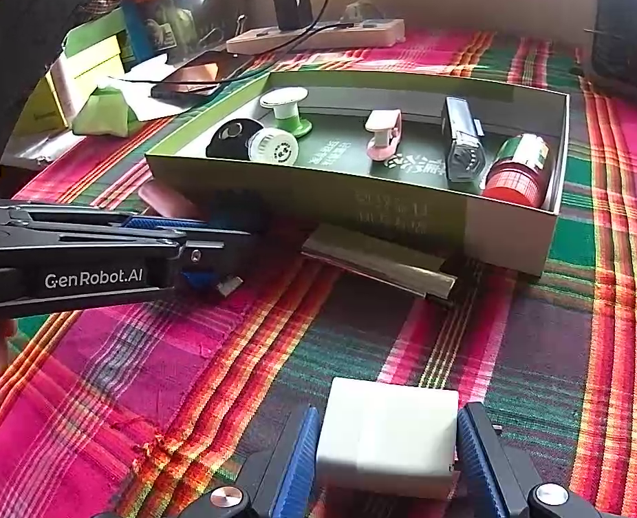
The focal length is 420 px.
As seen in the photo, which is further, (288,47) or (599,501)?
(288,47)

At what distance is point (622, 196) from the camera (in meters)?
0.205

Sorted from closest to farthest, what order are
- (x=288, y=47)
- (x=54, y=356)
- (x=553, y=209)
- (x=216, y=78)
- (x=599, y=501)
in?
(x=599, y=501) < (x=553, y=209) < (x=54, y=356) < (x=216, y=78) < (x=288, y=47)

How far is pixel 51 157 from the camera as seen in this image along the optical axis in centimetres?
47.7

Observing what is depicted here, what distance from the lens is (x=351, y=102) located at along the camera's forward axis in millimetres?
324

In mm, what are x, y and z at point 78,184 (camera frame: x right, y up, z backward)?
(-231, 75, -354)

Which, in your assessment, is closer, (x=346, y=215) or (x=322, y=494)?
(x=322, y=494)

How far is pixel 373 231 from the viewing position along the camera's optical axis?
8.02 inches

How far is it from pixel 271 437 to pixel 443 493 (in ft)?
0.212

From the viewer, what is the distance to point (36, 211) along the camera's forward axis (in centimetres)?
15.5

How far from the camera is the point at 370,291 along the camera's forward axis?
18.3 centimetres

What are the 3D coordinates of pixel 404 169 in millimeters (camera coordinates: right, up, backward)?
(51, 55, -250)

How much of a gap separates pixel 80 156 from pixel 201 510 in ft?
1.489

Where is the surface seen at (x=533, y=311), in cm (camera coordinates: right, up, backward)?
(8.8, -2.0, -15.8)

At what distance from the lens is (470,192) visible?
223 mm

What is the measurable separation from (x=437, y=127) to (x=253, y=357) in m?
0.209

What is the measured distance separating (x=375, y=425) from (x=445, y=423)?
2.1 centimetres

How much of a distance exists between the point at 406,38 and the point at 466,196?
1.489ft

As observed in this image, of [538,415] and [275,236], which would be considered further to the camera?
[275,236]

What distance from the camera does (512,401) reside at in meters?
0.131

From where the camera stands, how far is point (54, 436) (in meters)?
0.156

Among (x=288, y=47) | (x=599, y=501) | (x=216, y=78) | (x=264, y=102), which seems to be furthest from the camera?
(x=288, y=47)

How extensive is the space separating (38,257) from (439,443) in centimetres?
12.2
